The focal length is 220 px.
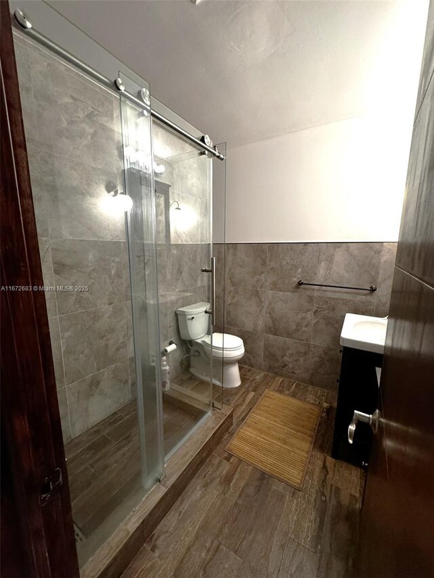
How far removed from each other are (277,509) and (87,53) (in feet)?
8.21

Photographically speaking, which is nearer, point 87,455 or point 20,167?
point 20,167

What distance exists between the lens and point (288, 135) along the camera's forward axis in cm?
218

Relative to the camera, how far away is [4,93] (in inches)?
13.5

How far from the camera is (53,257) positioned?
4.24 feet

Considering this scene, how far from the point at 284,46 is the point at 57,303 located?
201 cm

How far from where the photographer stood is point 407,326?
1.62ft

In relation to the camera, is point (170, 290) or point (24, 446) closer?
point (24, 446)

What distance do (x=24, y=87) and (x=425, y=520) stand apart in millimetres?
1949

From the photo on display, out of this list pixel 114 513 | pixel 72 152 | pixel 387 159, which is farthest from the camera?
pixel 387 159

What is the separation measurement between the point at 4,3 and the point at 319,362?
2.67 metres

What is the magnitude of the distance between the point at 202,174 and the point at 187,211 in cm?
35

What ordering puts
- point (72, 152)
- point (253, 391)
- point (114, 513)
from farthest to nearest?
point (253, 391) > point (72, 152) > point (114, 513)

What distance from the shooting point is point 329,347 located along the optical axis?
222 cm

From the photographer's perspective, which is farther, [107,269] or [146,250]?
[107,269]

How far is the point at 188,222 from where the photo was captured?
209 cm

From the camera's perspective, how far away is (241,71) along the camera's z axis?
58.4 inches

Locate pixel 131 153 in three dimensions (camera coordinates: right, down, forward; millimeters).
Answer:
(-486, -769, 1272)

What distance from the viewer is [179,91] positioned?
5.52ft

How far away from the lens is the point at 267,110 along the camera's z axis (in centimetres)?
187

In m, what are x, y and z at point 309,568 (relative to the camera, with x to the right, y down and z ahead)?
(0.42, 1.28, 1.02)

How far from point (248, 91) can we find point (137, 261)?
1.54 meters

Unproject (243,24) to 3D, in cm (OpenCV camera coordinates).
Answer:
(14, -140, 118)
